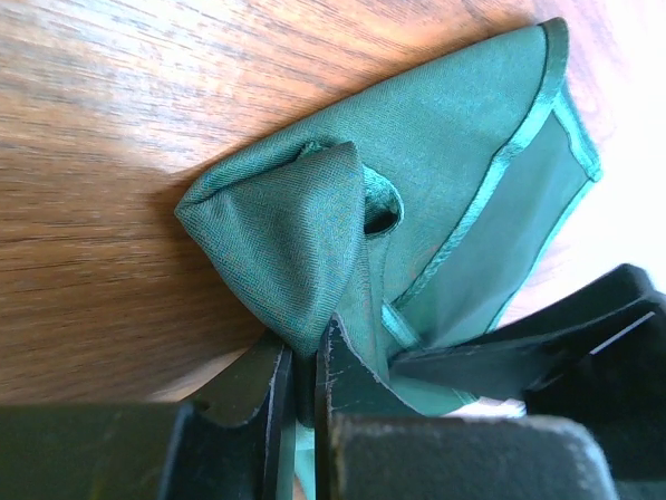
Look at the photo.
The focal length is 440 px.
camera to the spot at <631, 219> distance pls
A) 53.8 centimetres B) 34.7 centimetres C) 128.7 centimetres D) 83.2 centimetres
Answer:
A
Tell me the distance from the viewpoint to the spot at <227, 163>.
A) 19.0 centimetres B) 5.7 centimetres C) 3.1 centimetres D) 10.4 centimetres
Answer:
D
How far away does the spot at <198, 189> sit from the point where this was shot?
A) 15.6 centimetres B) 10.1 centimetres
Answer:
B
Tell me the distance between the camera and the spot at <277, 9>.
A) 9.8 centimetres B) 17.5 centimetres
Answer:
A
How far is the spot at <273, 249> from where the picture was taken?
A) 18.2 centimetres B) 11.0 centimetres C) 6.7 centimetres D) 4.0 centimetres
Answer:
B
What is the direct line distance between the spot at <198, 189> and the spot at <631, 219>?
A) 130.7 centimetres B) 59.6 centimetres C) 286.4 centimetres
Answer:
B
Could you figure out which of the spot at <424, 102> and the spot at <502, 243> is farther away?
A) the spot at <424, 102> B) the spot at <502, 243>
Answer:
B
How far apart are the spot at <277, 9> and the spot at <424, 102> in real space, point to point?
A) 10.6 centimetres B) 6.2 centimetres
Answer:
B
